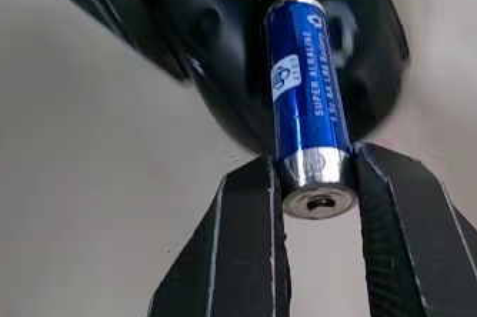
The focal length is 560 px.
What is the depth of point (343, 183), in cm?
9.7
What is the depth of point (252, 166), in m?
0.093
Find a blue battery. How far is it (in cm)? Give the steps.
Pixel: (304, 103)
Endpoints: (273, 110), (341, 104)
Size in pixels = √((341 - 273)² + (110 - 104)²) = 68 px
True size ≈ 1.3 cm
Depth = focal length · true size / size in pixels = 560 · 1.3 / 68 = 10.7 cm
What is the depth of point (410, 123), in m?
0.155
